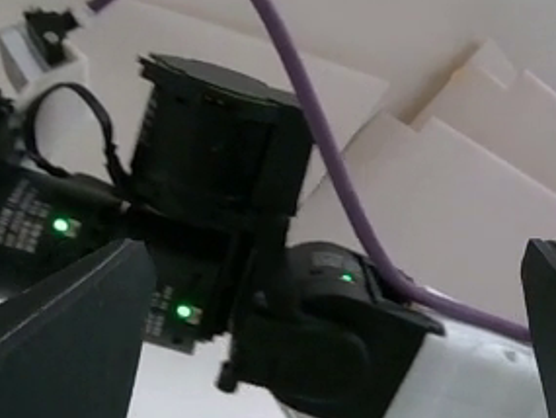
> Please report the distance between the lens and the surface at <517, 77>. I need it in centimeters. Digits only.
110.3
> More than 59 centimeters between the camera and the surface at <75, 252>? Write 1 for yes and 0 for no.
0
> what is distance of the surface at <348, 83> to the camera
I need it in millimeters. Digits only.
1040
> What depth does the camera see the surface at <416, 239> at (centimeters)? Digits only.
105.9
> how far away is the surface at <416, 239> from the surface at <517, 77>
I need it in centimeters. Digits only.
29.3
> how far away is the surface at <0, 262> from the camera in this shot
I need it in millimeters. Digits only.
314
